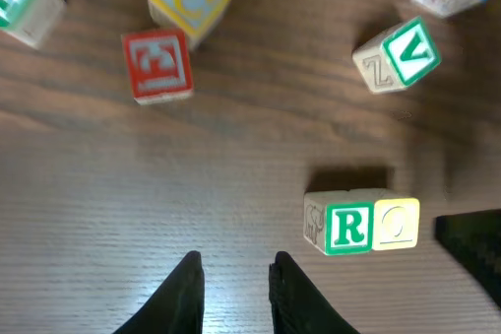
In this image, is the red-framed cube at (156, 48) narrower than 6.3 cm? Yes or no?
yes

Which object has the greater depth, the pale yellow-faced cube at (397, 211) or the red-framed cube at (156, 48)?
the pale yellow-faced cube

